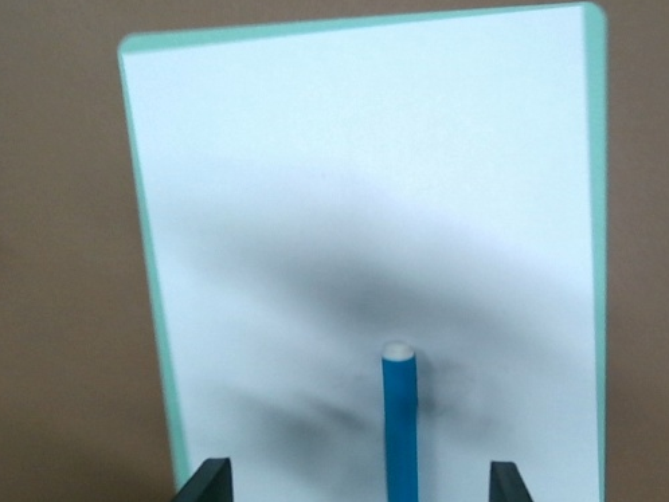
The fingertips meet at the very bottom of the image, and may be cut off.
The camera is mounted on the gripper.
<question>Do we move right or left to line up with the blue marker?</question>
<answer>right</answer>
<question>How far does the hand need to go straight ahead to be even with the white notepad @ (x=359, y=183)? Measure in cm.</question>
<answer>9.3</answer>
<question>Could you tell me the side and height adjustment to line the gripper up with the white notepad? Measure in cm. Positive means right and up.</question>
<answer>(-0.7, 10.1)</answer>
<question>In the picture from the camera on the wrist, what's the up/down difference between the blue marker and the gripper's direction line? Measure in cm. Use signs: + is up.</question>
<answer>1.8</answer>
